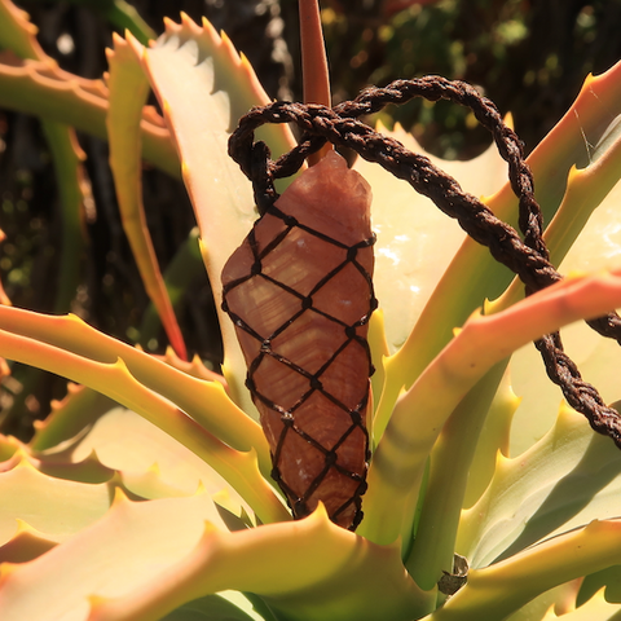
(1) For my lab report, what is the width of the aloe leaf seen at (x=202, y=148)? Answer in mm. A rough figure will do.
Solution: 26 mm
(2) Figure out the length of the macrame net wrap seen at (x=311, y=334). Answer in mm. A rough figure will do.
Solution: 63 mm
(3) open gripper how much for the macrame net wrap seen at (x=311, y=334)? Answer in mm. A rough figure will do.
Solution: 24 mm
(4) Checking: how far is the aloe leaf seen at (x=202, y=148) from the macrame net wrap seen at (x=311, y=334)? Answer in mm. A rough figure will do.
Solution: 61 mm
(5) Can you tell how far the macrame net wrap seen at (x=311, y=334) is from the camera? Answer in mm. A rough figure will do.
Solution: 193 mm
